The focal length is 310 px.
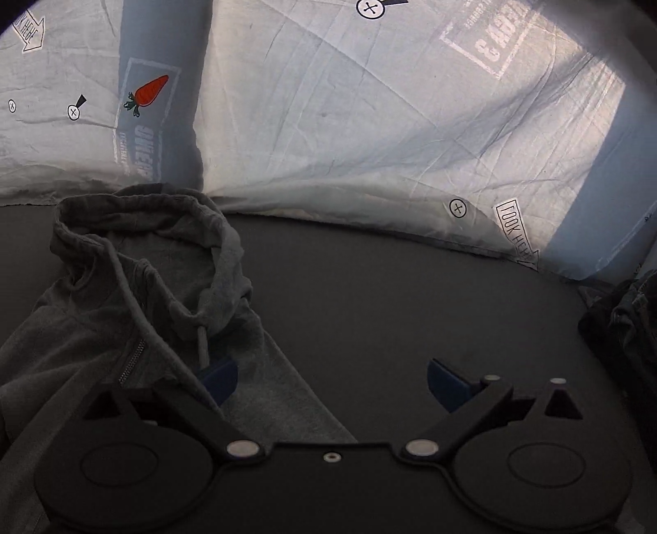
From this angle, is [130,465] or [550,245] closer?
[130,465]

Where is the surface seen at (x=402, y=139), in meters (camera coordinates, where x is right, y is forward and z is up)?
(0.081, 0.333, 0.176)

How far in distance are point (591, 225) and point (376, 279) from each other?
1.383ft

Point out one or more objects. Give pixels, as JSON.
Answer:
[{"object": "dark garment", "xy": [619, 324]}, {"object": "drawstring", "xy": [201, 341]}]

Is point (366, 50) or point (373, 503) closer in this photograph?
point (373, 503)

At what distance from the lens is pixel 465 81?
10.58 inches

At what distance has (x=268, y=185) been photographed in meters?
0.376

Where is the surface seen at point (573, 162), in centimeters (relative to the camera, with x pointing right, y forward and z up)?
(36.2, 33.1, 18.8)

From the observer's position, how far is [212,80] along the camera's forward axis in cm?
26.8

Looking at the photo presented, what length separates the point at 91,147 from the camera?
310 millimetres

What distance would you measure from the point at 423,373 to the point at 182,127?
0.390 metres

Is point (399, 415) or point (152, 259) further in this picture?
point (152, 259)

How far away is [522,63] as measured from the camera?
0.775 ft

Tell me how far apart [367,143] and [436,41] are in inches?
6.02

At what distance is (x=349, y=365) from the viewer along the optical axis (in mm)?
265

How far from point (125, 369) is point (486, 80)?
46.7 cm

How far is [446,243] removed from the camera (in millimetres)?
424

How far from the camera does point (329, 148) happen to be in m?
0.341
